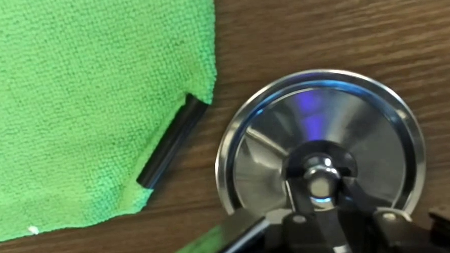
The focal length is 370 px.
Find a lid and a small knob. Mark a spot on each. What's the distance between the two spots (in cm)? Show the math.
Lid: at (370, 128), depth: about 17.2 cm
Small knob: at (322, 180), depth: about 16.9 cm
Offset across the image: about 3.3 cm
Depth offset = 17.2 - 16.9 = 0.3 cm
Straight-line distance = sqrt(offset across the image^2 + depth offset^2) = sqrt(3.3^2 + 0.3^2) = 3.3 cm
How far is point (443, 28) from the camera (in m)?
0.160
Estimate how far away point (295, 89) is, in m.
0.169
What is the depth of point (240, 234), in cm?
11.6
